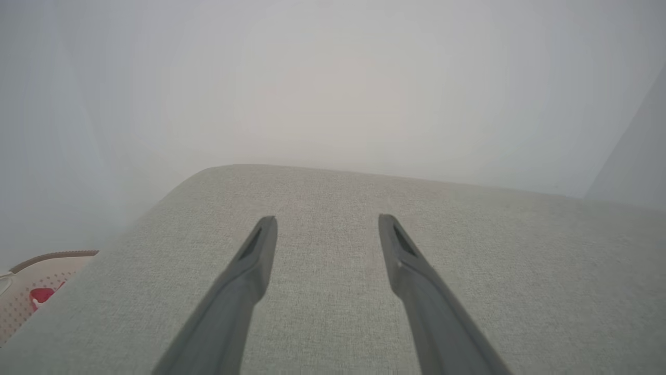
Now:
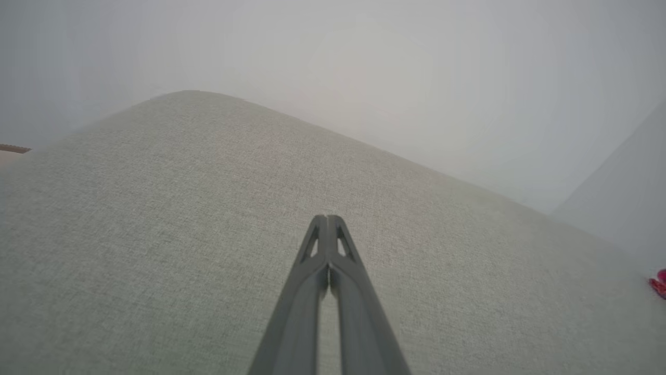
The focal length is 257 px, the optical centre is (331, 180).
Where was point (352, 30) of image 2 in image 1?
[339, 76]
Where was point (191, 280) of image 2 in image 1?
[246, 359]
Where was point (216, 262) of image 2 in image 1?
[264, 336]
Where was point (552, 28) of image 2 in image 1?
[528, 18]
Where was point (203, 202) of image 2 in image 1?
hidden
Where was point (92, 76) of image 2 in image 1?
[124, 174]
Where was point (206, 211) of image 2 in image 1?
hidden
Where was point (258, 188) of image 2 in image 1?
[287, 252]
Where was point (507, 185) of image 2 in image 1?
[534, 174]
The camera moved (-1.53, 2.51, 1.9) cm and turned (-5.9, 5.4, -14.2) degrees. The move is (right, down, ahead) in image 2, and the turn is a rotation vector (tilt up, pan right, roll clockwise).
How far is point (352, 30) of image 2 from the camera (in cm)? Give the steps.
Same point in image 1: (339, 76)
Lens distortion: small
With the camera's turn undone = (339, 76) rotated by (5.9, -5.4, 14.2) degrees = (345, 47)
Parallax in y = 47 − 30 = 17 px
Pixels from centre = 47 − 180 = -133 px
Depth = (focal length × move down − pixels from centre × move ahead) ÷ parallax = (257 × 2.51 − (-133) × 1.9) ÷ 17 = (645.07 − (-252.7)) ÷ 17 = 897.77 ÷ 17 = 52.8 cm
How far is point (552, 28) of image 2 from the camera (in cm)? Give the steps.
Same point in image 1: (528, 18)
Lens distortion: too large to triangulate
Estimated depth ≈ 49.2 cm
